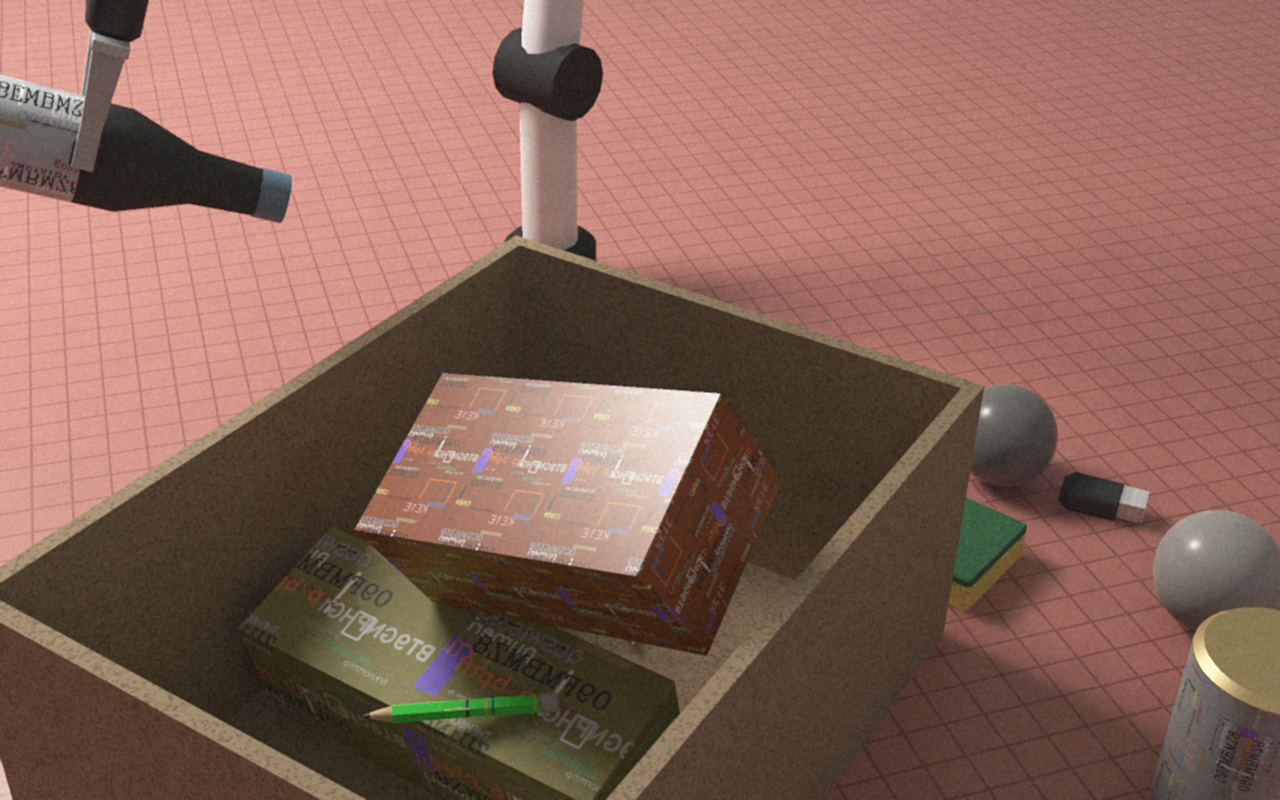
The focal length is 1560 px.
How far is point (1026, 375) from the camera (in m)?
1.140
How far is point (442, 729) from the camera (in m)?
0.727
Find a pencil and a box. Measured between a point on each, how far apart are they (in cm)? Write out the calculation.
Pencil: at (467, 708), depth ≈ 71.7 cm
Box: at (427, 651), depth ≈ 76.0 cm
Offset across the image ≈ 3.1 cm
Depth offset = 76.0 − 71.7 = 4.3 cm
Straight-line distance = √(offset across the image² + depth offset²) = √(3.1² + 4.3²) = 5.3 cm
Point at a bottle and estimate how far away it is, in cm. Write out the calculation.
Location: (124, 160)
Edge pixels: (126, 210), (149, 118)
Size in the image = √((149 − 126)² + (210 − 118)²) = 95 px
Real size ≈ 5.3 cm
Depth = focal length × real size ÷ size in the image = 1560 × 5.3 ÷ 95 = 87.0 cm
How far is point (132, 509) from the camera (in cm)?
71.9
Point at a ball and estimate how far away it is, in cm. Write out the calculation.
Location: (1013, 436)
Edge pixels: (1009, 486), (1025, 388)
Size in the image = √((1025 − 1009)² + (486 − 388)²) = 99 px
Real size ≈ 6.4 cm
Depth = focal length × real size ÷ size in the image = 1560 × 6.4 ÷ 99 = 100.8 cm
